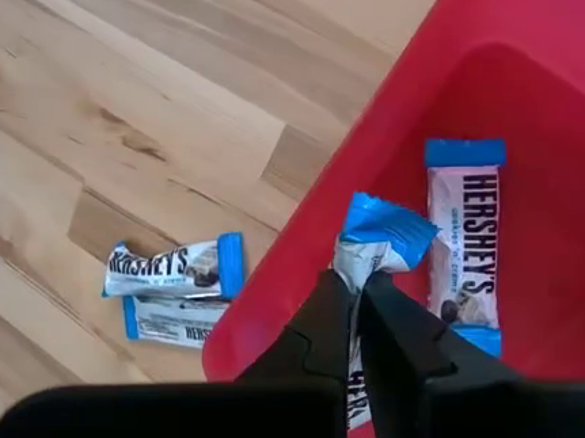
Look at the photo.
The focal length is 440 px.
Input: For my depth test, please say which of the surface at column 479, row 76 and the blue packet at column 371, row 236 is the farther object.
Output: The surface at column 479, row 76
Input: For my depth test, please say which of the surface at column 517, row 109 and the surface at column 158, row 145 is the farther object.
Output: The surface at column 158, row 145
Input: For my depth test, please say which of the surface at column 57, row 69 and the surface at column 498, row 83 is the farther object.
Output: The surface at column 57, row 69
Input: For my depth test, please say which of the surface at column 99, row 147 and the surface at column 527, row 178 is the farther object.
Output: The surface at column 99, row 147
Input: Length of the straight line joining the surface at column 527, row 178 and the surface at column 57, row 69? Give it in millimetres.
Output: ~261mm
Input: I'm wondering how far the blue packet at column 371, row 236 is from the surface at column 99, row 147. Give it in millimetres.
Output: ~210mm
